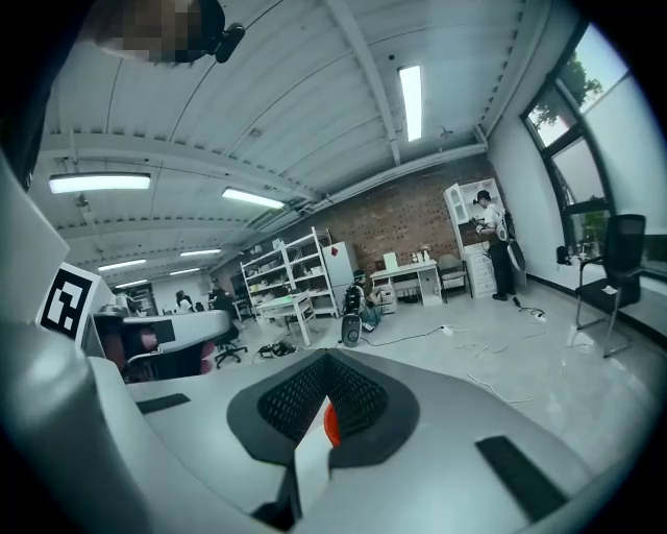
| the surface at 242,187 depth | 225.1 cm |
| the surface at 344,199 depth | 333.0 cm |
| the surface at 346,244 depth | 300.7 cm |
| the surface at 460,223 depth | 220.4 cm |
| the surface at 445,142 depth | 207.3 cm |
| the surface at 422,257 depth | 271.6 cm |
